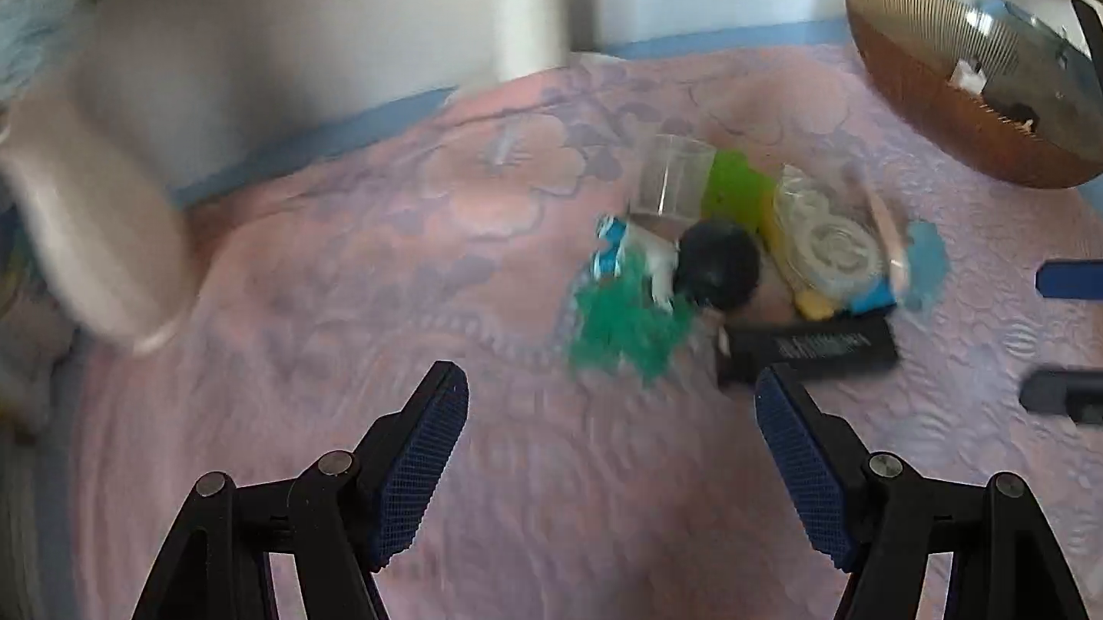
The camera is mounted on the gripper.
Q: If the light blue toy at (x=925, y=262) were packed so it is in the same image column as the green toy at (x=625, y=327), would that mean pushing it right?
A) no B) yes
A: A) no
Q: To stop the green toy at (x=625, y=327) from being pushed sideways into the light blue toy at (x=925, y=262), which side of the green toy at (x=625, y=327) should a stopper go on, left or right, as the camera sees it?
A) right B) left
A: A) right
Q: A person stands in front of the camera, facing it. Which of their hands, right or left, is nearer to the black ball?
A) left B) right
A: A) left
